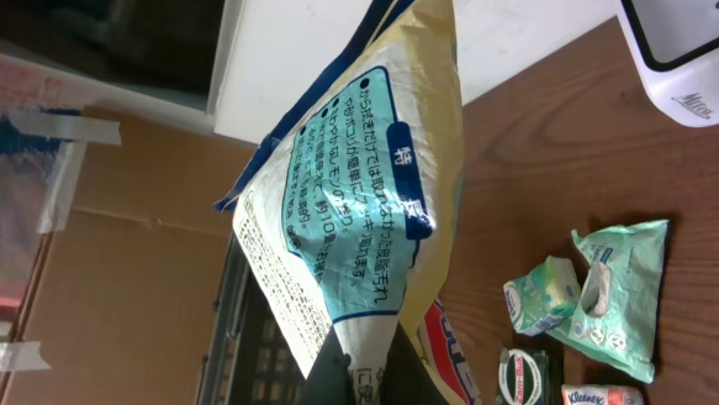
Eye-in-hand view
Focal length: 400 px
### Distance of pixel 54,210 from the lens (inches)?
29.3 inches from the camera.

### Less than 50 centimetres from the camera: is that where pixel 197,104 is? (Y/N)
N

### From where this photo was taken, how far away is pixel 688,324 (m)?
Pixel 688,324 sits about 0.297 metres away.

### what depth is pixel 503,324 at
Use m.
Approximately 0.459 metres.

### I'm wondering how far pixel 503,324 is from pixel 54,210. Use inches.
Best guess: 31.6 inches.

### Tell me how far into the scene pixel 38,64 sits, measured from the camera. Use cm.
Maybe 76.5 centimetres.

